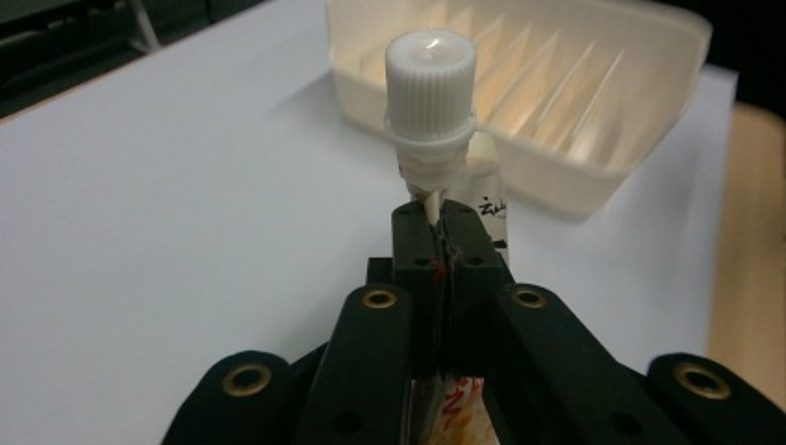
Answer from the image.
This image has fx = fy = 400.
Q: Across, is the white ribbed screw cap bigger than 2.9 cm?
A: no
Q: What distance is the white ribbed screw cap from the camera at? No need to be exact. Reply in plain English.
A: About 7 cm from the camera.
